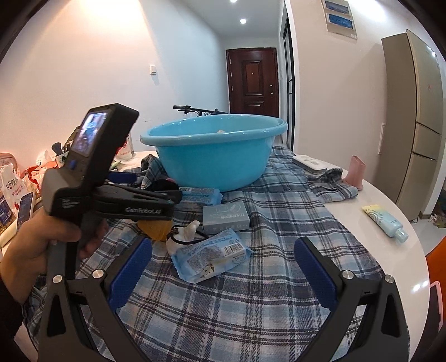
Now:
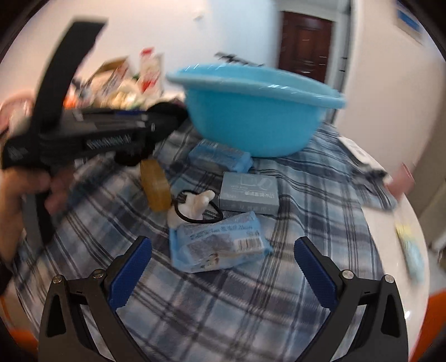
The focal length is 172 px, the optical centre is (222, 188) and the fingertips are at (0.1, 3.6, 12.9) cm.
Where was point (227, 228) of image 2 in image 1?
[213, 242]
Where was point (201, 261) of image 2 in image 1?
[200, 270]
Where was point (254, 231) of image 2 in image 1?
[234, 240]
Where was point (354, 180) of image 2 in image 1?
[311, 186]
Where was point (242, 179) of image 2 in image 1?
[217, 208]
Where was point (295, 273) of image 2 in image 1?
[276, 264]
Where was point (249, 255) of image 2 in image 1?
[235, 258]
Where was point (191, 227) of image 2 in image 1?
[186, 248]
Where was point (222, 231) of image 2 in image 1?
[211, 244]
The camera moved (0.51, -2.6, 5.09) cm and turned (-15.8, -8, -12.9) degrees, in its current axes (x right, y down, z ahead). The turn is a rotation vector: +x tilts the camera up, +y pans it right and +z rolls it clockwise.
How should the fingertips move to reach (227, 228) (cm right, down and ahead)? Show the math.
Same point in image 1: (213, 242)
Lens distortion: small
With the camera's turn undone = (213, 242) rotated by (15.8, 8, 12.9) degrees = (231, 193)
Shift in y = 193 - 228 = -35 px
Pixels from centre = 193 - 188 = 5 px
Depth = (focal length × move down - pixels from centre × move ahead) / shift = (172 × (-2.6) - 5 × 5.09) / (-35) = (-447.2 - 25.45) / (-35) = -472.65 / (-35) = 13.5 cm
Right of the camera ≈ 0.4 cm
Down from the camera ≈ 3.3 cm
From the fingertips = (right, down, depth) - fingertips = (0.4, 3.3, 13.5) - (0.1, 3.6, 12.9) = (0.3, -0.3, 0.6) cm
Between the fingers? maybe
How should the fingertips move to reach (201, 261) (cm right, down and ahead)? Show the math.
Same point in image 1: (200, 270)
Lens distortion: too large to triangulate
Depth by eye ≈ 13.1 cm
Right of the camera ≈ -1.8 cm
Down from the camera ≈ 6.0 cm
From the fingertips = (right, down, depth) - fingertips = (-1.8, 6.0, 13.1) - (0.1, 3.6, 12.9) = (-1.9, 2.4, 0.2) cm
Between the fingers? no
